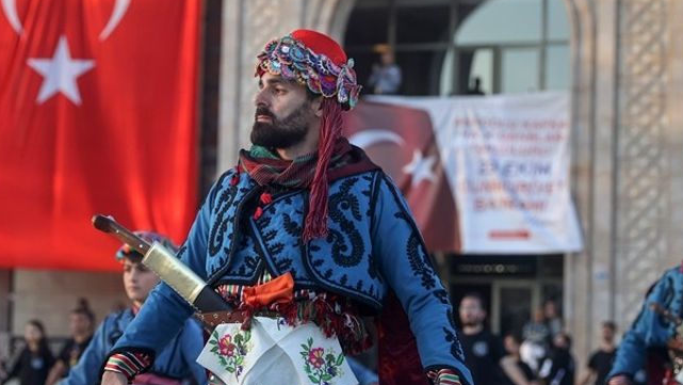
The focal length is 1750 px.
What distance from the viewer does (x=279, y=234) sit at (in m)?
5.09

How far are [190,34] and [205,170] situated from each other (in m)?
2.29

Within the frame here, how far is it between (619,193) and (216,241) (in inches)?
799

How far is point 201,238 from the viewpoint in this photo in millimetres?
5337

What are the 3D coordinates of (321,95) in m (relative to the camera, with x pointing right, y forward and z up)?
(-0.06, 5.18, 0.29)

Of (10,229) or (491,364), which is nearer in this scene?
(491,364)

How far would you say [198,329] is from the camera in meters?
8.67

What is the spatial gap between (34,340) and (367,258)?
12880 mm

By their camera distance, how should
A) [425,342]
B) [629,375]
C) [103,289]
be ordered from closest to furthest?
[425,342], [629,375], [103,289]

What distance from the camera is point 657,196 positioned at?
81.7ft

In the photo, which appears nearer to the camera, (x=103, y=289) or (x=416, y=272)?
(x=416, y=272)

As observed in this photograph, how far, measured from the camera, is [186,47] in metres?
27.3

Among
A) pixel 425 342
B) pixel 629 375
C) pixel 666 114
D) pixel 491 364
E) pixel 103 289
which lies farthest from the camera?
pixel 103 289

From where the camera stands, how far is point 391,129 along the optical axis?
85.9 ft

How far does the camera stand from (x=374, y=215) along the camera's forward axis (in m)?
5.14

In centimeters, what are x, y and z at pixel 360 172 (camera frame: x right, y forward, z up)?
(6, 518, 6)

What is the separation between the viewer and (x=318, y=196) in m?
5.05

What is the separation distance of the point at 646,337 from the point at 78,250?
19685mm

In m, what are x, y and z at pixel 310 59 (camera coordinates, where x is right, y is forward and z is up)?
(-0.09, 5.17, 0.39)

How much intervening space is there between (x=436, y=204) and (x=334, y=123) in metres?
20.4

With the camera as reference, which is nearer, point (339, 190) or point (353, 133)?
point (339, 190)

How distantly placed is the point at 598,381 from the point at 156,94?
37.3 ft

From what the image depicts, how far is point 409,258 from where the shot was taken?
16.7 feet
